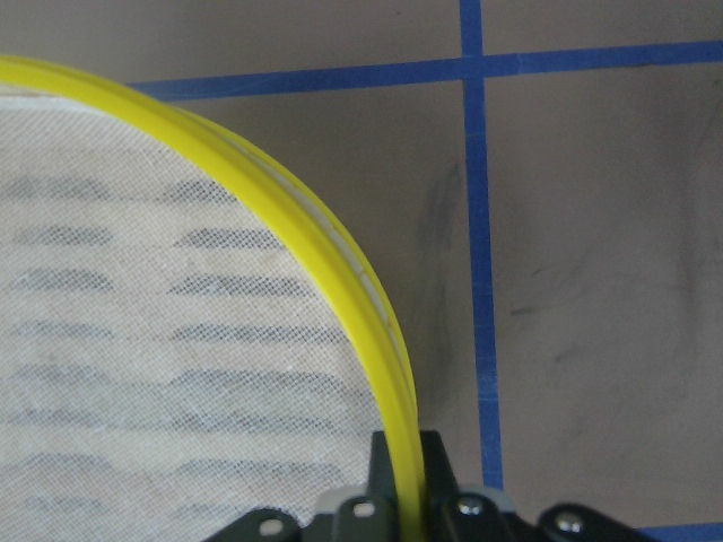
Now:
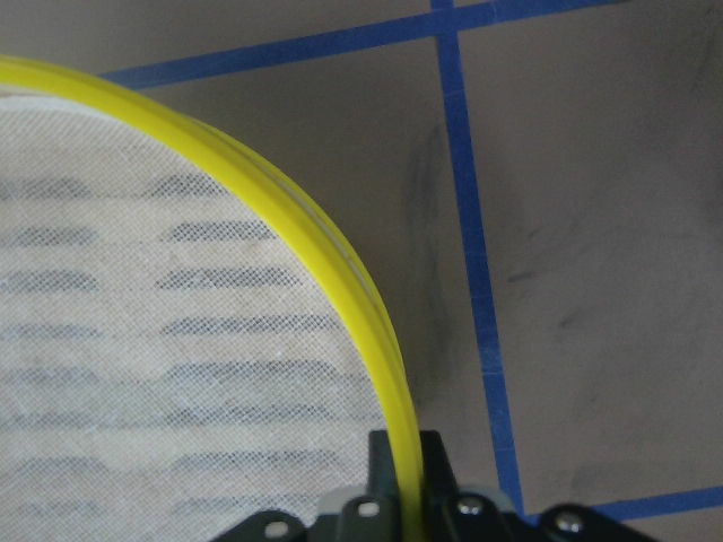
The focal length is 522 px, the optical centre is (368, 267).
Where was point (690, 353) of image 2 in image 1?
[673, 397]
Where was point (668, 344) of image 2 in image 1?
[653, 387]
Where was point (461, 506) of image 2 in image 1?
on the gripper
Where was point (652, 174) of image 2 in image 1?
[651, 227]
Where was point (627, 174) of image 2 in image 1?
[629, 225]
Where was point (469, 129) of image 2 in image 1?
[487, 169]
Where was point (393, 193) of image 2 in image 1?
[410, 222]
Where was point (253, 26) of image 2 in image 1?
[294, 53]
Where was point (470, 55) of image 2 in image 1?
[494, 101]
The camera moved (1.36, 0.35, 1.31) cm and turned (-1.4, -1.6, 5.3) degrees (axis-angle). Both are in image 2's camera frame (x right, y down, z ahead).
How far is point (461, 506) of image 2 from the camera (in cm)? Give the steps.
Same point in image 1: it moves with the camera, so can't triangulate
Depth by eye ≈ 11.1 cm
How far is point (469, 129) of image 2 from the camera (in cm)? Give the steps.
Same point in image 1: (487, 169)
Lens distortion: small
Corrected for the turn = (487, 169) rotated by (1.4, 1.6, -5.3) degrees = (493, 144)
Disparity in x = 493 − 469 = 24 px
Pixels from centre = 493 − 368 = 125 px
Depth = (focal length × move right − pixels from centre × move ahead) / disparity = (522 × 1.36 − 125 × 1.31) / 24 = (709.92 − 163.75) / 24 = 546.17 / 24 = 22.8 cm
